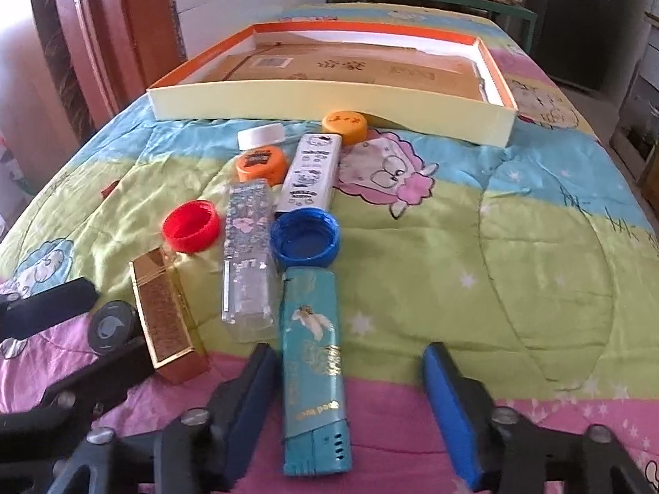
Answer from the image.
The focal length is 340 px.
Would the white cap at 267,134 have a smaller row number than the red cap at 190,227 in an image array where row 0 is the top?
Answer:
Yes
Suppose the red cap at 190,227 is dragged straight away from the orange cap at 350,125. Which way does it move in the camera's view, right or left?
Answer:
Left
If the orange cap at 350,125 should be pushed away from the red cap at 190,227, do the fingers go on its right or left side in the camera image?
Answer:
Left
